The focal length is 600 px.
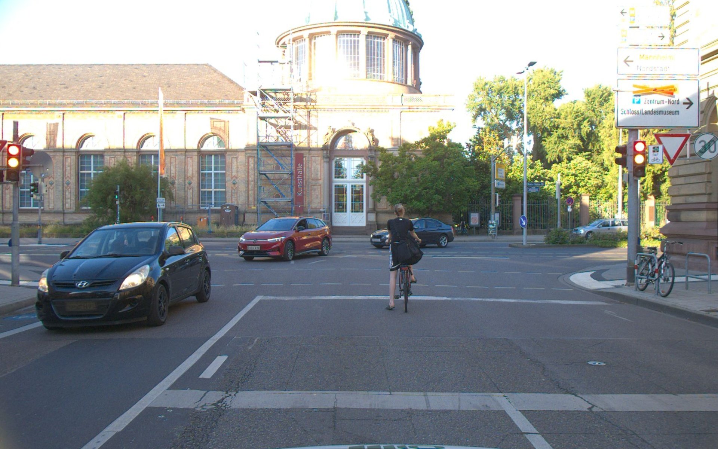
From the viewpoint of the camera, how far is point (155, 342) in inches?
303

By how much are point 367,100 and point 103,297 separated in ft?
133

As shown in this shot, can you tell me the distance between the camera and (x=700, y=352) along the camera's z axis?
7188 millimetres

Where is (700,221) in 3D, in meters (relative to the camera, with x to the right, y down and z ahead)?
(9.35, 0.02, 16.83)

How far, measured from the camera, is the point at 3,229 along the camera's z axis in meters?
43.8

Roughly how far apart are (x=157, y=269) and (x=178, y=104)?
42.4 meters

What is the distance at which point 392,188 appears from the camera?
44940mm

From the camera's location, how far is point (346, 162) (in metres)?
47.9

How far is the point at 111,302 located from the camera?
8520mm

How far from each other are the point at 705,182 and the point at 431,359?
525 inches

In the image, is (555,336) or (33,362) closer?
(33,362)

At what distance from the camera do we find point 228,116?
159 ft

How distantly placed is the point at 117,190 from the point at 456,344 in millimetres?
40345

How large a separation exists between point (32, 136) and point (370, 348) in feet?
165

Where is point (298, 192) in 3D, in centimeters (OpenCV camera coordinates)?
(-482, -198, 4420)

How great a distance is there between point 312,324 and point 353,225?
1543 inches

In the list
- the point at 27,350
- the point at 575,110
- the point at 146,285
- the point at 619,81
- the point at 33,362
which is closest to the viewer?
the point at 33,362

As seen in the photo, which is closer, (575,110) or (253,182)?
(253,182)

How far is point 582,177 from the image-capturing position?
6092cm

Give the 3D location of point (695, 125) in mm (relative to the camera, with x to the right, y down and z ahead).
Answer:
(9319, -2572, 17054)

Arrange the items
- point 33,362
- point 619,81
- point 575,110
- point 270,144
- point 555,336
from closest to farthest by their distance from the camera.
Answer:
point 33,362
point 555,336
point 619,81
point 270,144
point 575,110

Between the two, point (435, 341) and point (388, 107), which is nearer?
point (435, 341)

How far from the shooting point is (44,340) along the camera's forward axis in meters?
7.99
